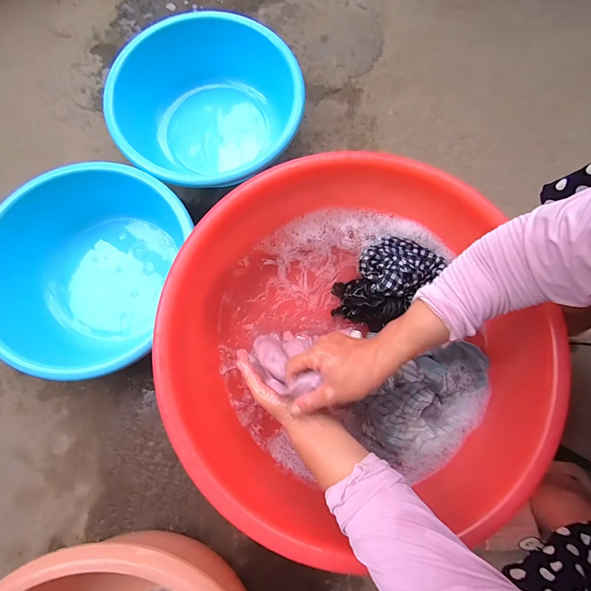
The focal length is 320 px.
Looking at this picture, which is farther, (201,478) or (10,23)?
(10,23)

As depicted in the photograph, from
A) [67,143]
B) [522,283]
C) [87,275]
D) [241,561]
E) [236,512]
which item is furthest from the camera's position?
[67,143]

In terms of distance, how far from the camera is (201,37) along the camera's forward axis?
0.581 meters

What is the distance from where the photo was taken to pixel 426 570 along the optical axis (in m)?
0.271

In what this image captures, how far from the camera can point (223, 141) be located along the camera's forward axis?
0.663 m

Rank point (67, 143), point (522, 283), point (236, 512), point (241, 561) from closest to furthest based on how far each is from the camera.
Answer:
point (522, 283) < point (236, 512) < point (241, 561) < point (67, 143)

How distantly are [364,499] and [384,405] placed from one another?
0.603 feet

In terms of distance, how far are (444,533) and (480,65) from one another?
89.3cm

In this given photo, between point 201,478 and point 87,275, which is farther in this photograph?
point 87,275

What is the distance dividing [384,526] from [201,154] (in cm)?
68.2

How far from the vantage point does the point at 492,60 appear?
0.711 meters

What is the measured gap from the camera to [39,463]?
0.541 meters

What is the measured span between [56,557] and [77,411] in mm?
225

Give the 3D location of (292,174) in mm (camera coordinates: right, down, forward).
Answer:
(-5, -187, 487)

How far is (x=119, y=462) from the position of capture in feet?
1.775

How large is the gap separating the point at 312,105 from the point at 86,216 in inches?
19.87

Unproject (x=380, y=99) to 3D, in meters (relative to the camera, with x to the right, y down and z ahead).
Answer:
(0.187, -0.430, 0.691)

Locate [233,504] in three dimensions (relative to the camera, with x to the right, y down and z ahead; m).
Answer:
(-0.073, 0.245, 0.376)

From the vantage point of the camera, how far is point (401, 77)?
701mm

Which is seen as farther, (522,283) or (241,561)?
(241,561)

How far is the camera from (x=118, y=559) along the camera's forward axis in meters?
0.371

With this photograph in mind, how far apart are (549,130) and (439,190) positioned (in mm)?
458

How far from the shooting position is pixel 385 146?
67.5cm
